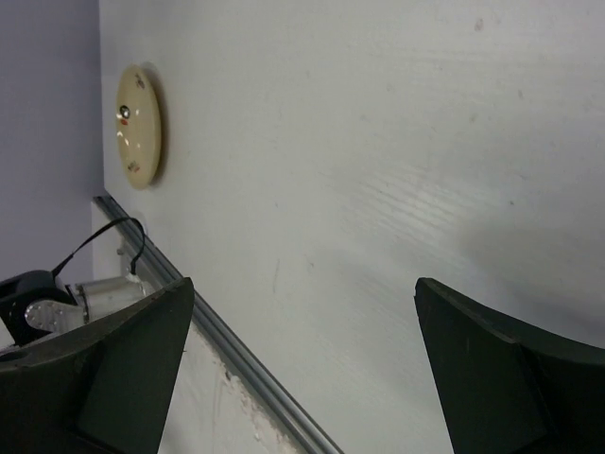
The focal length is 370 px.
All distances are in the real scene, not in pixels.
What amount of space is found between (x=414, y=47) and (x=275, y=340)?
0.228m

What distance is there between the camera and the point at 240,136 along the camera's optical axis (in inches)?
11.99

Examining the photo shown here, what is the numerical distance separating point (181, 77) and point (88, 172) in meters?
0.429

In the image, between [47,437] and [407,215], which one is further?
[407,215]

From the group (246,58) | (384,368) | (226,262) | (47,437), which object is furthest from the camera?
(226,262)

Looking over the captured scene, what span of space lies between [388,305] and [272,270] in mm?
111

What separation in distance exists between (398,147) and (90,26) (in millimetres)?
629

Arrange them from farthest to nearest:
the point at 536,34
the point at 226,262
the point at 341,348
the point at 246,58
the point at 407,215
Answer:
the point at 226,262
the point at 246,58
the point at 341,348
the point at 407,215
the point at 536,34

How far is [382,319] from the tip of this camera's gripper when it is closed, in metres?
0.084

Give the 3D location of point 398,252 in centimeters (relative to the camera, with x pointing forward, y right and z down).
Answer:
(20.0, 4.9, 1.2)

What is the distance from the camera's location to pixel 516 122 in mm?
149

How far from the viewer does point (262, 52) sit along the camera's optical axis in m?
0.270

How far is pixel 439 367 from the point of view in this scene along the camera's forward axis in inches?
4.89

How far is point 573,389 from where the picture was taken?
0.062 m

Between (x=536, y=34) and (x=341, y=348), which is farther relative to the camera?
(x=341, y=348)

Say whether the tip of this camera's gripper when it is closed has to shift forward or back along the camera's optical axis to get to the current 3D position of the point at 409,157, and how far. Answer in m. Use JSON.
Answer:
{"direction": "forward", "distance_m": 0.039}

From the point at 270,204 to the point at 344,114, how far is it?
95 millimetres

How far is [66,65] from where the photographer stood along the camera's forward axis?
1.967 feet

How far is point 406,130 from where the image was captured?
18.8 cm

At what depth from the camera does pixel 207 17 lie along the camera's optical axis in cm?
32.3

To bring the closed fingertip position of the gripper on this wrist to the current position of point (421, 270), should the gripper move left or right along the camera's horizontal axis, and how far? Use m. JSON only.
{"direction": "right", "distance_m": 0.060}

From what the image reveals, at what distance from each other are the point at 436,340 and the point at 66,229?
30.83 inches

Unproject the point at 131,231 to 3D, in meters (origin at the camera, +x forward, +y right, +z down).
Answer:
(0.559, -0.265, 0.003)

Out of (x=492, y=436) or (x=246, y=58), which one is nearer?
(x=492, y=436)

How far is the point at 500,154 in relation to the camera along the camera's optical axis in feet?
0.509

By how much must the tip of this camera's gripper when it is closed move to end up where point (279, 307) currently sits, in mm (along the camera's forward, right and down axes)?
(142, -20, 38)

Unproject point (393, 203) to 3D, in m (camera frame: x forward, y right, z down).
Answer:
(0.198, 0.046, -0.014)
